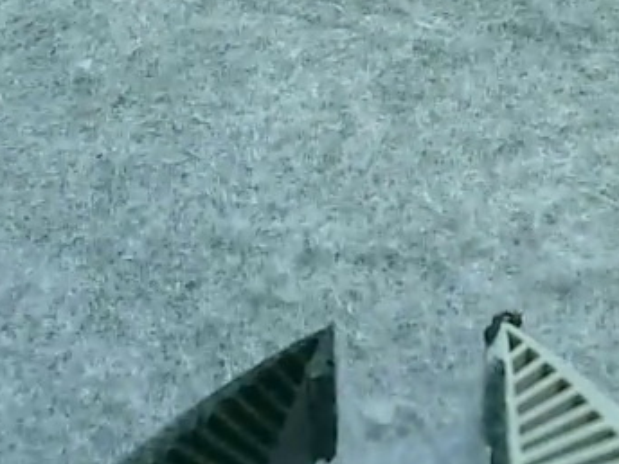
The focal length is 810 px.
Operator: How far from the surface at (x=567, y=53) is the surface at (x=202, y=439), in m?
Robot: That's roughly 0.128 meters.
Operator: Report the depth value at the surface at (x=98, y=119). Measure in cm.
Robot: The camera is 21.1 centimeters from the surface at (x=98, y=119).
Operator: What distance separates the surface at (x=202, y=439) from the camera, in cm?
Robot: Roughly 10.3 centimeters from the viewpoint.
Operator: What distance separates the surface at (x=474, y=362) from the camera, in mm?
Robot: About 163 millimeters.
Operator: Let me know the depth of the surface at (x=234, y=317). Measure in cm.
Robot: About 18.0 centimeters.
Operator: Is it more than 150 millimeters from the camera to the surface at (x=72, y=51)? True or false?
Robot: true
